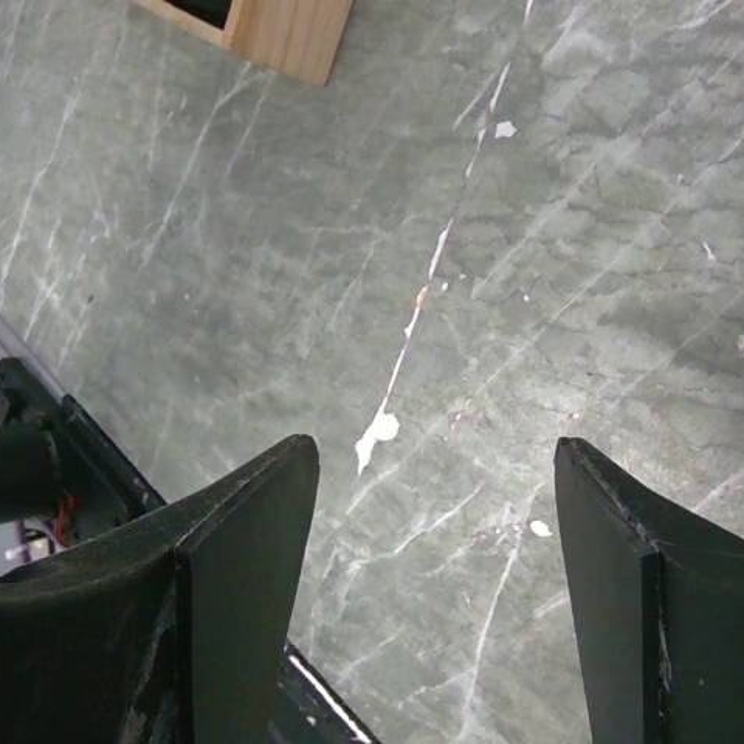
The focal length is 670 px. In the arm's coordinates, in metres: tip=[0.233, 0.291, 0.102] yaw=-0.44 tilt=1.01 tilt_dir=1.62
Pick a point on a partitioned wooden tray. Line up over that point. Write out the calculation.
Partitioned wooden tray: pixel (281, 31)
Spot straight below the gripper: (612, 419)
Error right in the picture ~ -0.123 m
Error up in the picture ~ 0.148 m
Picture right, in the arm's axes = (cos(yaw), sin(yaw)) = (cos(-0.44), sin(-0.44)) = (0.905, -0.426)
Picture up, in the arm's axes = (-sin(yaw), cos(yaw)) = (0.426, 0.905)
Move = error right * picture right + error up * picture up = -0.123 * (0.905, -0.426) + 0.148 * (0.426, 0.905) = (-0.048, 0.186) m
New position = tip + move = (0.233, 0.291) + (-0.048, 0.186) = (0.185, 0.477) m
Distance to move = sqrt((-0.048)**2 + 0.186**2) = 0.192 m
Lined up before the move (within 0.02 m)? 0.192 >= 0.02, so no
